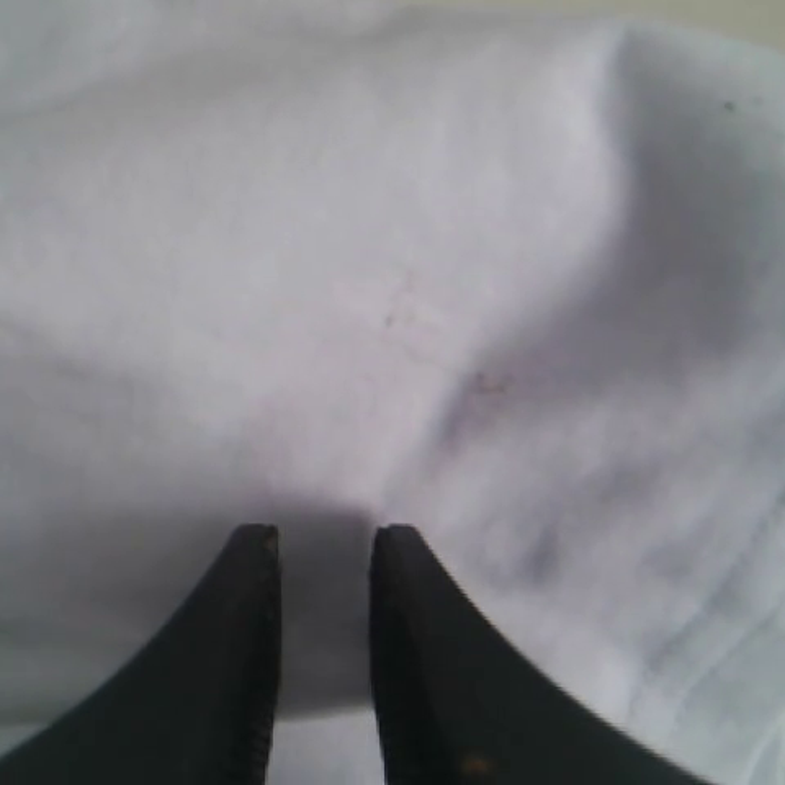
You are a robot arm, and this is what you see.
Prompt: The stitched hem at <736, 656> is how far from the camera (inches)?
Response: 5.2

Prompt: The stitched hem at <736, 656>, left of the hand or right of it?
Response: right

